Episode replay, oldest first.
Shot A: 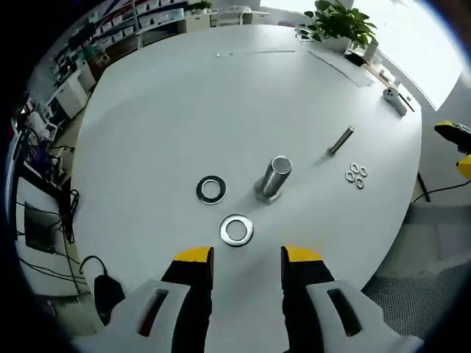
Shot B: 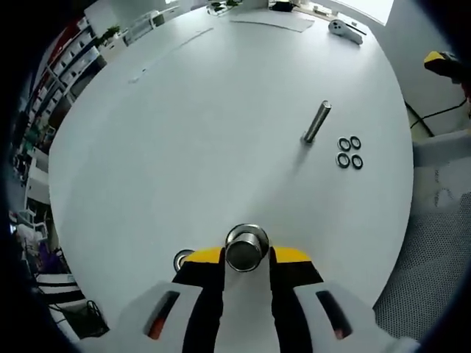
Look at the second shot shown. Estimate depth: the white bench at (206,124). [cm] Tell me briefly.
17.8 cm or so.
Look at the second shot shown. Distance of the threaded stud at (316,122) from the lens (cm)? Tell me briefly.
12.8 cm or so.
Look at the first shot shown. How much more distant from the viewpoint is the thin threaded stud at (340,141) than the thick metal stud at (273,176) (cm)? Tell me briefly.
The thin threaded stud at (340,141) sits 5.6 cm further back.
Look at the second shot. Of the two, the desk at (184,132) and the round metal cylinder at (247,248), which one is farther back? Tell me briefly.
That would be the desk.
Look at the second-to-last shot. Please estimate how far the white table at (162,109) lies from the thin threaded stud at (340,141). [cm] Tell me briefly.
Around 30.1 cm.
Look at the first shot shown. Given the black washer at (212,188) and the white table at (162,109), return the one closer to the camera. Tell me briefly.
The black washer, by the look of it.
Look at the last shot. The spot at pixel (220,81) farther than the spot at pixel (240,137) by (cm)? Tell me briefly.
by 3.2 cm
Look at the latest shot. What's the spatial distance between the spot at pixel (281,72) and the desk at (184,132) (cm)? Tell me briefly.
That's roughly 17.7 cm.
